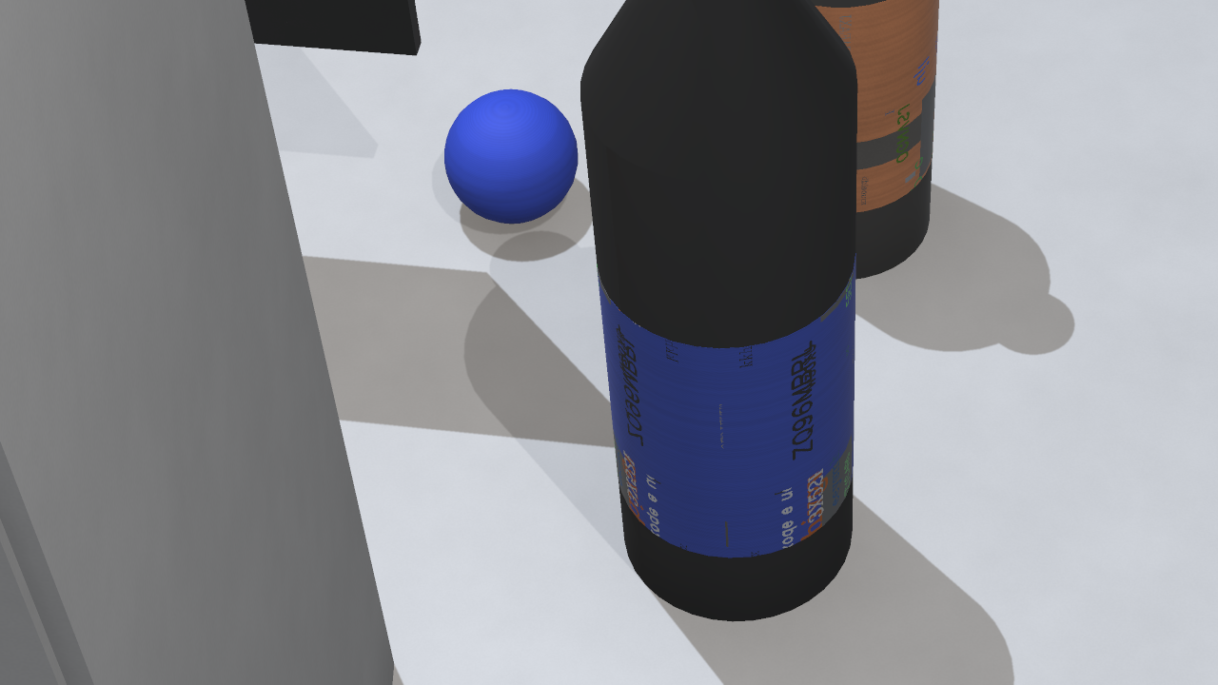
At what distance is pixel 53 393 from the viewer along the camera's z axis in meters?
0.501

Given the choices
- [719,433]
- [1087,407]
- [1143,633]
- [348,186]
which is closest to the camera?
[719,433]

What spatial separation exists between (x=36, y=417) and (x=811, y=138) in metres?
0.348

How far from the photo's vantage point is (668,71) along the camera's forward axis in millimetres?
769

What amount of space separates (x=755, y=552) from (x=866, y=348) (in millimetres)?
148

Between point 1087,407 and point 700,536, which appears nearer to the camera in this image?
point 700,536

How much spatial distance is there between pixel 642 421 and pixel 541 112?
22.3 cm

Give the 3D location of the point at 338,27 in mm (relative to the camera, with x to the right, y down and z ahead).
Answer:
(-107, -124, 1001)

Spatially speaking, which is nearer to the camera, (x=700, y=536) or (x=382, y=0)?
(x=700, y=536)

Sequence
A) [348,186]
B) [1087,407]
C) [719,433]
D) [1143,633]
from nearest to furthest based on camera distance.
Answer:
1. [719,433]
2. [1143,633]
3. [1087,407]
4. [348,186]

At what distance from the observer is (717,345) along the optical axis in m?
0.834

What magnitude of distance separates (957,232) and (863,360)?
82 mm

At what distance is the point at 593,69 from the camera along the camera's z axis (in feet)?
2.627

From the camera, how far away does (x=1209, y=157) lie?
3.594ft

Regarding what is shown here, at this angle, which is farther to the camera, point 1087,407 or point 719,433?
point 1087,407

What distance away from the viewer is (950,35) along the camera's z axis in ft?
3.797

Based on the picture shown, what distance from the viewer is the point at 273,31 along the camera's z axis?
1.009m

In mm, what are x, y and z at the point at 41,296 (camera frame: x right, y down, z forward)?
(-111, -9, 495)

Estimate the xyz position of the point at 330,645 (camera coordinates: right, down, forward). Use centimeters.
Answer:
(-8.9, 9.7, 81.1)

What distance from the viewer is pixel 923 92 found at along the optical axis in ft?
3.294

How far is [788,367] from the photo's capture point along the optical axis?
2.784 ft

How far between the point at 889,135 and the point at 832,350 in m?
0.170

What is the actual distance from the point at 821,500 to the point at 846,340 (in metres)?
0.074
